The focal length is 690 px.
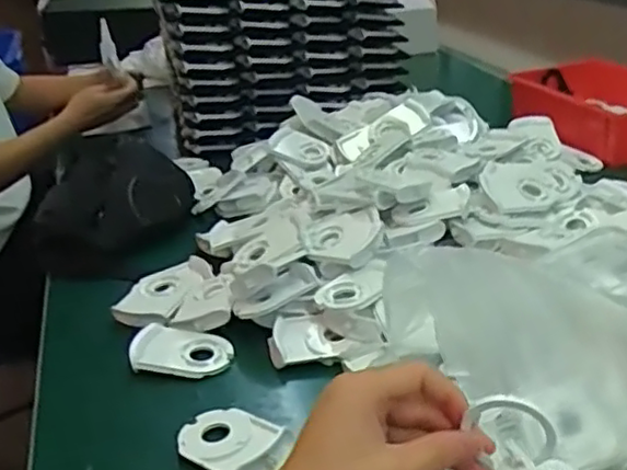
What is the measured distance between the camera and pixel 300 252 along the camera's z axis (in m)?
0.688

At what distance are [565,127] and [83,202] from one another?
0.769 m

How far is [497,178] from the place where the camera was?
0.748m

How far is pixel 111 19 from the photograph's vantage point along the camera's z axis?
170.4 cm

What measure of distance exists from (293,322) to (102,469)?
0.205 metres

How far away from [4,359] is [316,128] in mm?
1408

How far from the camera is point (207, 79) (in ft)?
3.517

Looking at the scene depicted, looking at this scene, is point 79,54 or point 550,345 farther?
point 79,54

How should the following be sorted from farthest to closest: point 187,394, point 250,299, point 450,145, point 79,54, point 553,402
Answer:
point 79,54 > point 450,145 > point 250,299 > point 187,394 > point 553,402

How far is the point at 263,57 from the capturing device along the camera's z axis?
108.8 cm

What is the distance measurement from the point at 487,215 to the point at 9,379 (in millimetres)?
1673

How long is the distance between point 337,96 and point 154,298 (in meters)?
0.565

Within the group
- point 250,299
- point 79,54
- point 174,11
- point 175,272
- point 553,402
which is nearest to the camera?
point 553,402

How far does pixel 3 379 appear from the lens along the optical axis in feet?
6.488

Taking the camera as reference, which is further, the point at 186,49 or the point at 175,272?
the point at 186,49

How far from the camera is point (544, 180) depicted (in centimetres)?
75.4

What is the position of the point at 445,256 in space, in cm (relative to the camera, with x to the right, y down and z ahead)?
(9.3, 1.5, 48.0)

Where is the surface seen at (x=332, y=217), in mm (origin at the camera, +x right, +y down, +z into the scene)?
(21, -19, 743)

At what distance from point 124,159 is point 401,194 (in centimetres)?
44.1

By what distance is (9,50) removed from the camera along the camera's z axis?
2.058 m

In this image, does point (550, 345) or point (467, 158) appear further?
point (467, 158)

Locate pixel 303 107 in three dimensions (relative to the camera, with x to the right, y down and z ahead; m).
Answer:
(-0.014, -0.203, 1.115)

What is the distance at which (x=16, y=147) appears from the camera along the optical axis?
111.1cm
